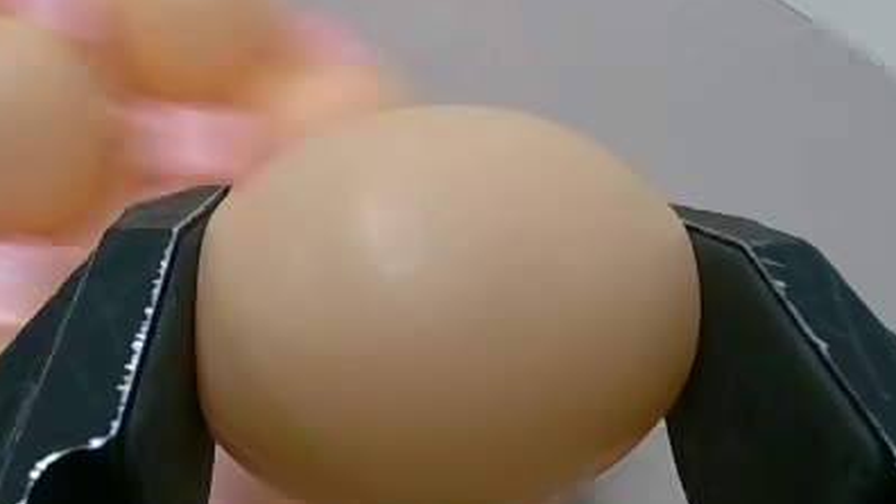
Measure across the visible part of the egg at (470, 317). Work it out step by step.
Actual size ~ 4.4 cm
Opposite edges: (197, 317), (698, 317)
Size in pixels = 698 - 197 = 501 px
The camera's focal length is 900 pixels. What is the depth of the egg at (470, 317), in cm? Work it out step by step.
Depth = focal length * actual size / size in pixels = 900 * 4.4 / 501 = 7.9 cm
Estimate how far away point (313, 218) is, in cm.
7.8
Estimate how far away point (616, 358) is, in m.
0.07
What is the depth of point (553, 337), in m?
0.07
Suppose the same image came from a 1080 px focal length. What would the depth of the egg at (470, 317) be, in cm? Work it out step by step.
Depth = focal length * actual size / size in pixels = 1080 * 4.4 / 501 = 9.5 cm
